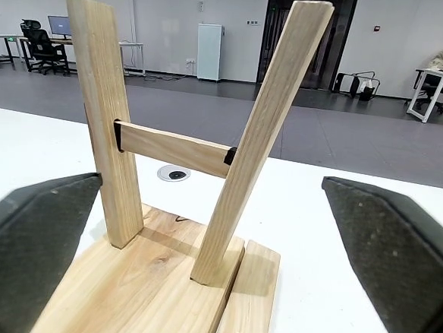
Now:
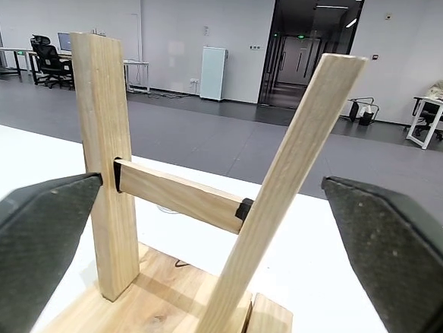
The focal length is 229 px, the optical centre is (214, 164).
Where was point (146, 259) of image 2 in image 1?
[149, 216]
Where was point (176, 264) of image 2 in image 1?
[176, 220]
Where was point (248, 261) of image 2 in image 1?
[236, 198]
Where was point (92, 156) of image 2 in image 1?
[94, 116]
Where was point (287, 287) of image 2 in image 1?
[278, 238]
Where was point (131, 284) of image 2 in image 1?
[137, 235]
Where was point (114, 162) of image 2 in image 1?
[114, 123]
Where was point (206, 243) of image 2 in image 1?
[204, 205]
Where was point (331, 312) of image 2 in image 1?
[317, 257]
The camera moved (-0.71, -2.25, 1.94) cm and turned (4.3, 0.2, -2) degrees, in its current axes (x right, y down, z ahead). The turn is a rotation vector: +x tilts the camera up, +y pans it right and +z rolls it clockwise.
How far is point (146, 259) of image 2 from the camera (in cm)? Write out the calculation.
In image 1: (149, 216)
Lens distortion: small
Corrected for the turn = (149, 216) rotated by (-4.3, -0.2, 2) degrees = (145, 232)
Parallax in y = 232 - 259 = -27 px
Pixels from centre = 232 - 164 = 68 px
Depth = (focal length * move down - pixels from centre * move ahead) / parallax = (229 * (-2.25) - 68 * 1.94) / (-27) = (-515.25 - 131.92) / (-27) = -647.17 / (-27) = 24.0 cm
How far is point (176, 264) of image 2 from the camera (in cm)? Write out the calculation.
In image 1: (176, 220)
Lens distortion: small
Corrected for the turn = (176, 220) rotated by (-4.3, -0.2, 2) degrees = (172, 237)
Parallax in y = 237 - 264 = -27 px
Pixels from centre = 237 - 164 = 73 px
Depth = (focal length * move down - pixels from centre * move ahead) / parallax = (229 * (-2.25) - 73 * 1.94) / (-27) = (-515.25 - 141.62) / (-27) = -656.87 / (-27) = 24.3 cm
